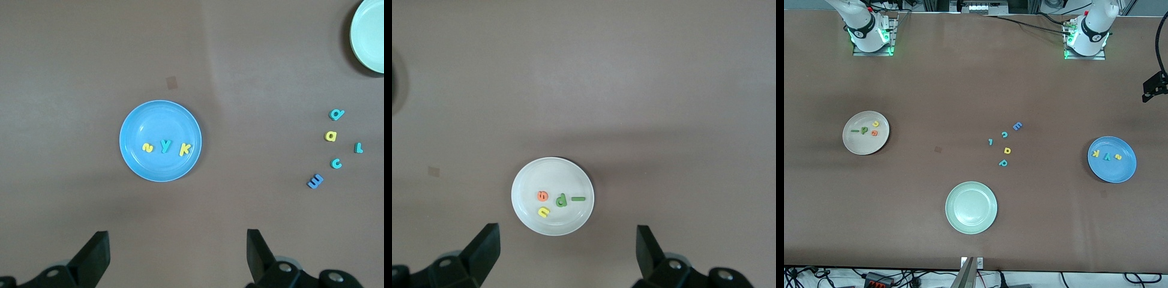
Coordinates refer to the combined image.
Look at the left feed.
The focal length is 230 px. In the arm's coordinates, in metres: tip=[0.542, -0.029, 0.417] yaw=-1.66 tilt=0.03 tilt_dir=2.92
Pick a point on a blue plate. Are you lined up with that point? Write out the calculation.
Blue plate: pixel (159, 168)
Where the gripper would land: (190, 152)
Error right in the picture ≈ -0.079 m
Error up in the picture ≈ -0.039 m
Picture right, in the arm's axes = (cos(yaw), sin(yaw)) = (cos(-1.66), sin(-1.66)) = (-0.089, -0.996)
Picture up, in the arm's axes = (-sin(yaw), cos(yaw)) = (0.996, -0.089)
Move = error right * picture right + error up * picture up = -0.079 * (-0.089, -0.996) + (-0.039) * (0.996, -0.089) = (-0.032, 0.082) m
Goal = tip + move = (0.542, -0.029) + (-0.032, 0.082) = (0.510, 0.053) m
Distance to move = sqrt((-0.032)^2 + 0.082^2) = 0.088 m
Lined up (within 0.02 m)? 0.088 >= 0.02, so no
